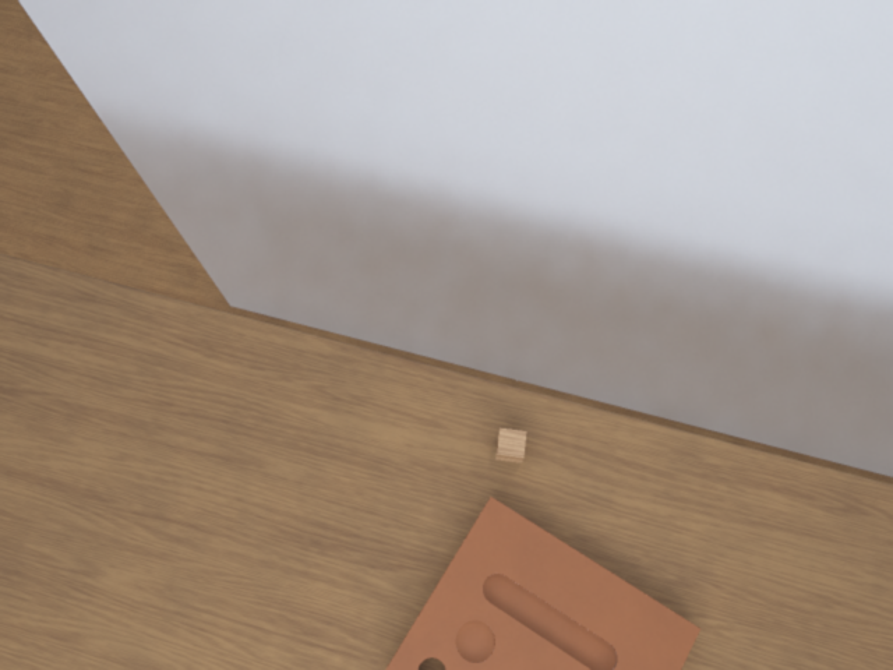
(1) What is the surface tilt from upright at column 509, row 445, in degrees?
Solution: 90 degrees.
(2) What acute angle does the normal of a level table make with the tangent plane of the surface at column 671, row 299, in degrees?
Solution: 0 degrees.
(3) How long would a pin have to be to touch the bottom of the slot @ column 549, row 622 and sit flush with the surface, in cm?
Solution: 0.6 centimetres.
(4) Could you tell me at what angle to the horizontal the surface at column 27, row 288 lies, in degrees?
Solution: 0 degrees.
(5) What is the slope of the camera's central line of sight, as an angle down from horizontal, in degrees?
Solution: 70 degrees.
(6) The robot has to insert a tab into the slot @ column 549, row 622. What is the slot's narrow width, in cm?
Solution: 2.6 centimetres.
